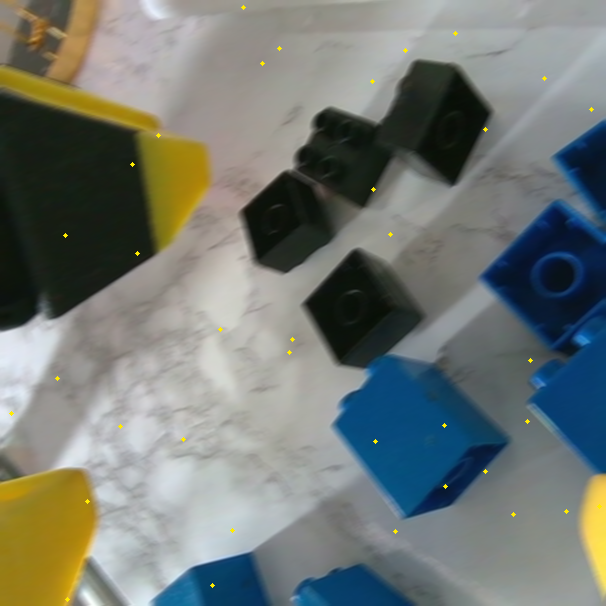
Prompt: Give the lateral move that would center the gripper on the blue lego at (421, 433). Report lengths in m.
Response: 0.024 to the right

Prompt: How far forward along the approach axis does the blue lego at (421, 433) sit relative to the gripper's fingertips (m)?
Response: 0.047

